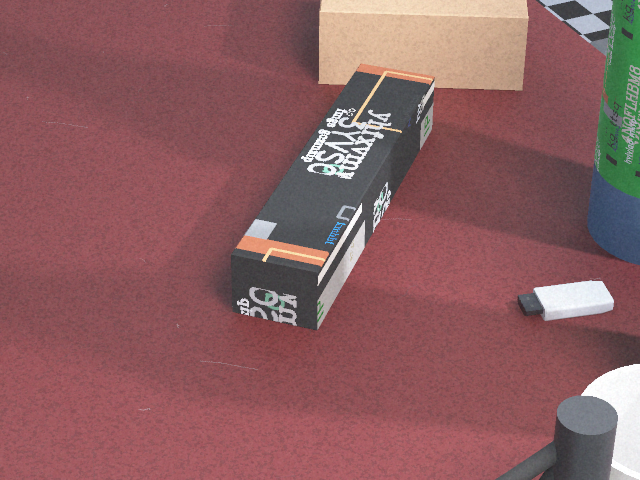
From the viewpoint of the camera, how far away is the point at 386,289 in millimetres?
866

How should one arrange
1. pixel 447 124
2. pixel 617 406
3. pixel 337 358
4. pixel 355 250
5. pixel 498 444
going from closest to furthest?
pixel 617 406 < pixel 498 444 < pixel 337 358 < pixel 355 250 < pixel 447 124

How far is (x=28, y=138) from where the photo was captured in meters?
0.984

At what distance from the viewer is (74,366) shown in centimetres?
81.3

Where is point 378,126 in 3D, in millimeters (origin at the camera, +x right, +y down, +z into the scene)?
(32, -62, 927)

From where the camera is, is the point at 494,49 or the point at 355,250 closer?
the point at 355,250

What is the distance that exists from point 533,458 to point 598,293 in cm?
45.0

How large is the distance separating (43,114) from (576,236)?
0.324m

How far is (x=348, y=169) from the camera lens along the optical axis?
89.1 cm

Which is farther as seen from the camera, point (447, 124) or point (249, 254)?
point (447, 124)

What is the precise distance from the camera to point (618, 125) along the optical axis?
2.803 feet

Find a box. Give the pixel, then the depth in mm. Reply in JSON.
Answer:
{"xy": [332, 198], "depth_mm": 868}

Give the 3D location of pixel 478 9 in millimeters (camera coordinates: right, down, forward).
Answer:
(94, -137, 1012)

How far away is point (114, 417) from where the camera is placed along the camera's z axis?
2.569 feet

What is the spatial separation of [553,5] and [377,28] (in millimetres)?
1949

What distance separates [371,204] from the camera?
0.891 m

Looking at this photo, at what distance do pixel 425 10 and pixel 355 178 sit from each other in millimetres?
170

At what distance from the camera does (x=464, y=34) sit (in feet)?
3.325
